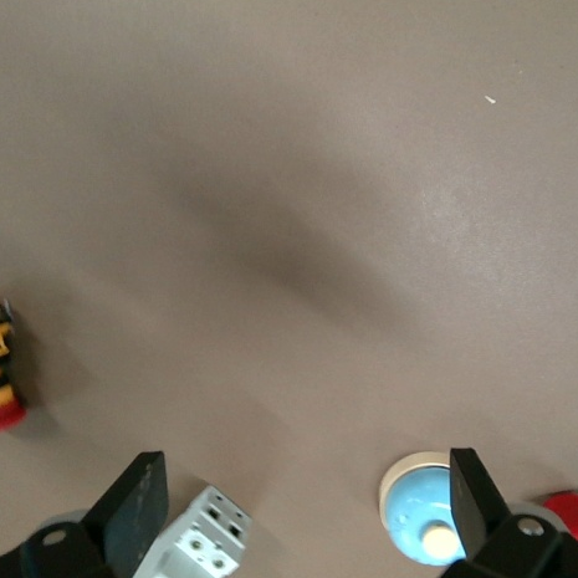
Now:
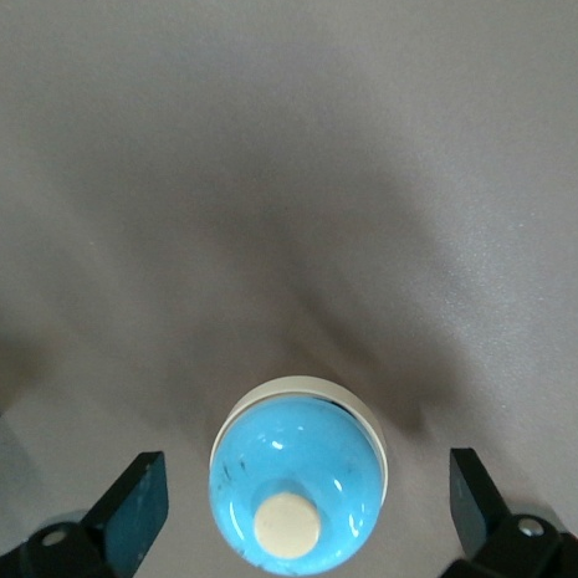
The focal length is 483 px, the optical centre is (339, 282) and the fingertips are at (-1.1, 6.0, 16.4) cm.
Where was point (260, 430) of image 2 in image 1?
[409, 496]
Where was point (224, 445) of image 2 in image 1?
[391, 507]
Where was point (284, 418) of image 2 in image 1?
[418, 485]
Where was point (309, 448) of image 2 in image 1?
[437, 498]
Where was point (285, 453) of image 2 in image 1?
[425, 504]
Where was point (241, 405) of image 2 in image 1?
[389, 480]
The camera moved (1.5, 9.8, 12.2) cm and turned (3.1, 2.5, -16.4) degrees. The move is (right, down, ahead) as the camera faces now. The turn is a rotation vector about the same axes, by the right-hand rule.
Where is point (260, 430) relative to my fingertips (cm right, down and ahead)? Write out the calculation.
In image 1: (409, 496)
Lens distortion: small
Corrected for the turn = (409, 496) rotated by (-3.1, -2.5, 16.4) degrees = (321, 536)
Disparity in y = 536 - 430 = 106 px
Pixels from centre = 536 - 282 = 254 px
Depth = (focal length · move down - pixels from centre · move ahead) / disparity = (483 · 9.8 - 254 · 12.2) / 106 = (4733.4 - 3098.8) / 106 = 1634.6 / 106 = 15.4 cm
Right of the camera = (x - centre x) · depth / focal length = (260 - 339) · 15.4 / 483 = -2.5 cm
Down from the camera = (y - centre y) · depth / focal length = (430 - 282) · 15.4 / 483 = 4.7 cm
Offset = (right, down, depth) - fingertips = (-2.5, 4.7, 15.4) - (-1.1, 6.0, 16.4) = (-1.4, -1.3, -1.0) cm
If I closed now, would that point be between the fingertips? maybe
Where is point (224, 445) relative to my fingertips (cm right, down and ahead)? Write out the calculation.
In image 1: (391, 507)
Lens distortion: small
Corrected for the turn = (391, 507) rotated by (-3.1, -2.5, 16.4) degrees = (300, 542)
Disparity in y = 542 - 445 = 97 px
Pixels from centre = 542 - 282 = 260 px
Depth = (focal length · move down - pixels from centre · move ahead) / disparity = (483 · 9.8 - 260 · 12.2) / 97 = (4733.4 - 3172) / 97 = 1561.4 / 97 = 16.1 cm
Right of the camera = (x - centre x) · depth / focal length = (224 - 339) · 16.1 / 483 = -3.8 cm
Down from the camera = (y - centre y) · depth / focal length = (445 - 282) · 16.1 / 483 = 5.4 cm
Offset = (right, down, depth) - fingertips = (-3.8, 5.4, 16.1) - (-1.1, 6.0, 16.4) = (-2.7, -0.6, -0.3) cm
If I closed now, would that point be between the fingertips? maybe
